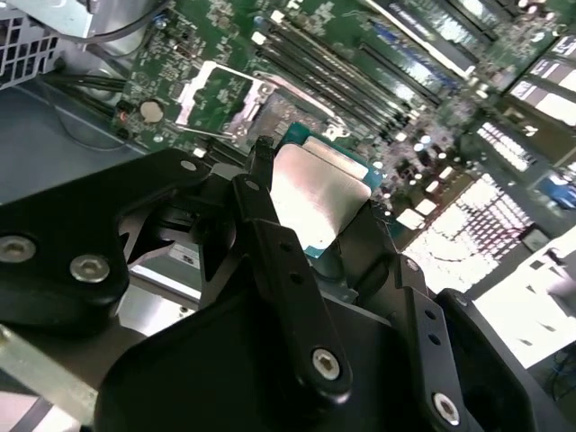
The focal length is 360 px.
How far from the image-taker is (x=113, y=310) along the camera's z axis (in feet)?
0.210

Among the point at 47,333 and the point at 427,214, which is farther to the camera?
the point at 427,214

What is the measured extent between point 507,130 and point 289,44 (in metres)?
0.190

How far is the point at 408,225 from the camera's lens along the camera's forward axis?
1.171ft

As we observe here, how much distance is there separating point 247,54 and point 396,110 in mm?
139

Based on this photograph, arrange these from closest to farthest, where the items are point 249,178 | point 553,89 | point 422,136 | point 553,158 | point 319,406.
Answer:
point 319,406 < point 249,178 < point 553,158 < point 553,89 < point 422,136

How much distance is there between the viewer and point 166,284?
0.243m

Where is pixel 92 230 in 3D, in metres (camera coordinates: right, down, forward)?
(-0.039, 0.003, 0.071)

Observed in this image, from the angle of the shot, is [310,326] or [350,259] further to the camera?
[350,259]

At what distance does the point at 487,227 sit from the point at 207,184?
0.393m

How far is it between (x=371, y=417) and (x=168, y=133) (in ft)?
1.068

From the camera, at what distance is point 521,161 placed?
0.848 ft

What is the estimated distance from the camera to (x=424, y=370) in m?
0.072

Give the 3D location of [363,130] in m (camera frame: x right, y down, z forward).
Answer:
(0.072, -0.078, 0.334)

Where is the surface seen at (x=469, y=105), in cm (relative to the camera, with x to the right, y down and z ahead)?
(16.5, -9.8, 32.0)

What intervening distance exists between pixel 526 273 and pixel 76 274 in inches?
10.13

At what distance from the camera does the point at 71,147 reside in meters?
0.293

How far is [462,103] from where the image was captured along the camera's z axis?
31.9 centimetres

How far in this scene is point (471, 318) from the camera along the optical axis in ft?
0.330

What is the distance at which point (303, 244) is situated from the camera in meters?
0.159

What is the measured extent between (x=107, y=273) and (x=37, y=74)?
325mm

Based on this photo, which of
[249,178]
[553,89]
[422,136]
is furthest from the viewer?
[422,136]

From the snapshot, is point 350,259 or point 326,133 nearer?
point 350,259
